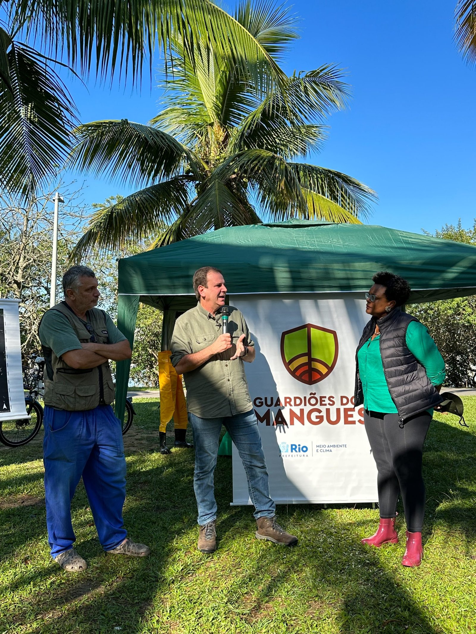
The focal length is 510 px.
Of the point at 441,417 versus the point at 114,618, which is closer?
the point at 114,618

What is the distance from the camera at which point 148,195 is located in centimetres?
1037

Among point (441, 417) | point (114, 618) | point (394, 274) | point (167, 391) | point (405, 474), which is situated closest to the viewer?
point (114, 618)

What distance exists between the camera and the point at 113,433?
3.48 meters

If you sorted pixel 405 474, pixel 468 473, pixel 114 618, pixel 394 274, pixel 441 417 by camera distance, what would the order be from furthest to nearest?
pixel 441 417
pixel 468 473
pixel 394 274
pixel 405 474
pixel 114 618

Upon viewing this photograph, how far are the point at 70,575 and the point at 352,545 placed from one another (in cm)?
196

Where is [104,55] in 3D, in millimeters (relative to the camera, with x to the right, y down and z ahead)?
(-1306, -2557, 4945)

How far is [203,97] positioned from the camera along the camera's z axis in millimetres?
11539

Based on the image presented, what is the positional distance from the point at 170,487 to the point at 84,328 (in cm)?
257

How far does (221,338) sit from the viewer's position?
3.39 m

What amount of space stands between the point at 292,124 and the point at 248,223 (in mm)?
2597

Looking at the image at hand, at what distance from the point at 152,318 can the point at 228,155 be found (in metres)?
11.8

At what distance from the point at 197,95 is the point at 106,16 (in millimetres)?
7538

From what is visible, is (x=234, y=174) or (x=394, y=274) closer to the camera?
(x=394, y=274)

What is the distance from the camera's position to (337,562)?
134 inches

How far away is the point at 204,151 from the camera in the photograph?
11875 millimetres

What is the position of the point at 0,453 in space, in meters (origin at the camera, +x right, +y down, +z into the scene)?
(-3.38, 1.94, 7.21)

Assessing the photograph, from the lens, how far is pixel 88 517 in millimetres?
4367

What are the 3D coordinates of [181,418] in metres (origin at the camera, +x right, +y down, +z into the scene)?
(-0.82, 1.48, 7.35)

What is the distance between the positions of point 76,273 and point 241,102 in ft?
31.6

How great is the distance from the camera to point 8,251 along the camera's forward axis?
19453 mm

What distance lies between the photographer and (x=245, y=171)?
34.3 ft

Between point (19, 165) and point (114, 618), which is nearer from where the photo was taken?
point (114, 618)
